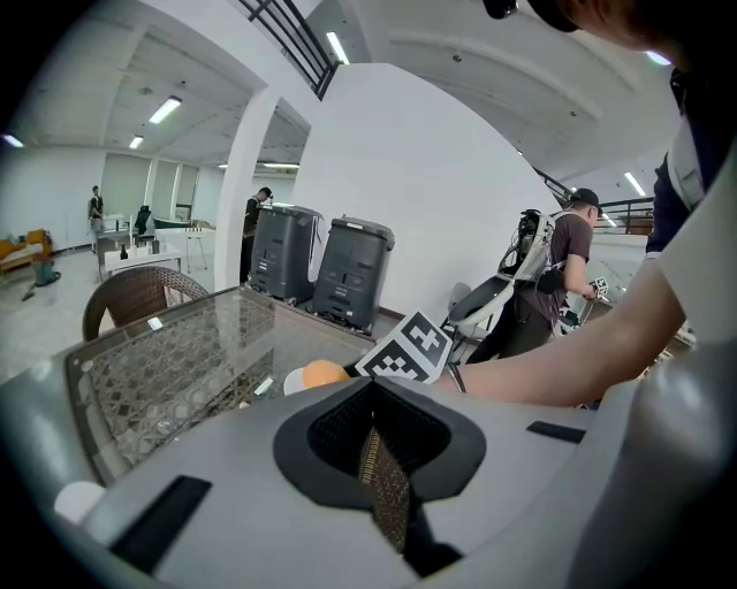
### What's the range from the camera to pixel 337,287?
147.0 centimetres.

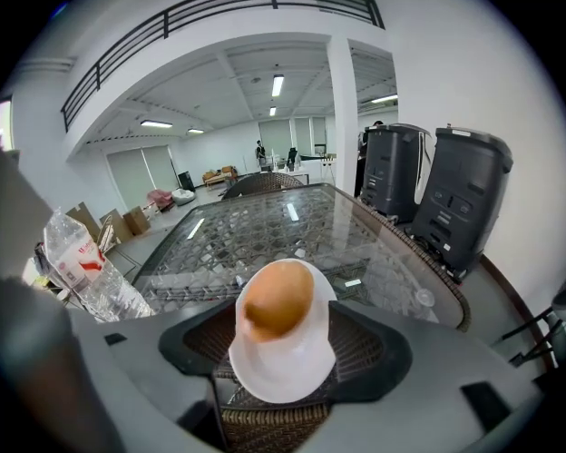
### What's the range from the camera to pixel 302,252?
24.7 centimetres.

